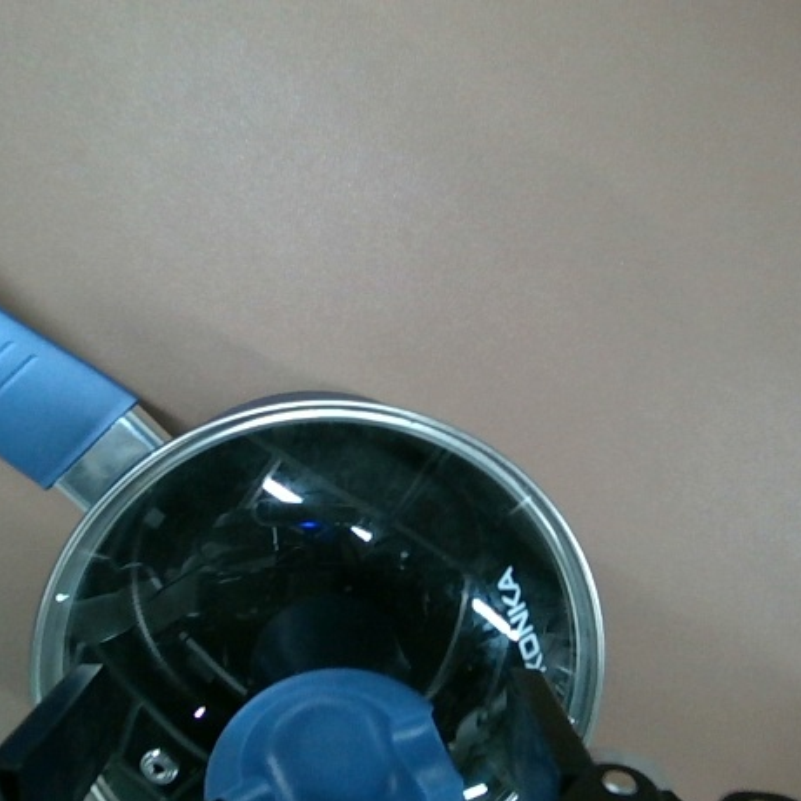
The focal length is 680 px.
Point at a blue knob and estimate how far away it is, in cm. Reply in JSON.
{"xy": [335, 753], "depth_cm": 14.6}
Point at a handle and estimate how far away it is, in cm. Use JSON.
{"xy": [6, 383], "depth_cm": 18.3}
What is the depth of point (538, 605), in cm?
20.4
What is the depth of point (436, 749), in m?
0.152
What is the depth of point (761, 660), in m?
0.313
